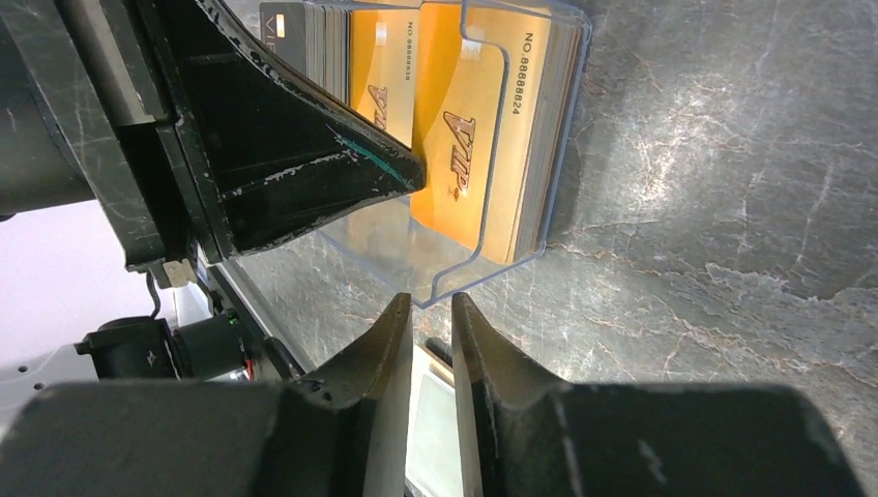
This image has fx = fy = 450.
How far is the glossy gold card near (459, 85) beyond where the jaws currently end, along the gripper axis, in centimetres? Around 7 centimetres to go.
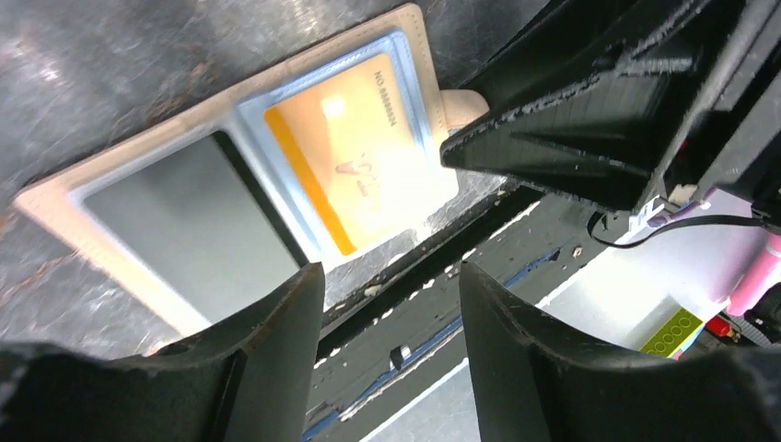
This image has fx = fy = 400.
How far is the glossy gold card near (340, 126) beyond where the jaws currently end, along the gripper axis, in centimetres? Around 5 centimetres to go.
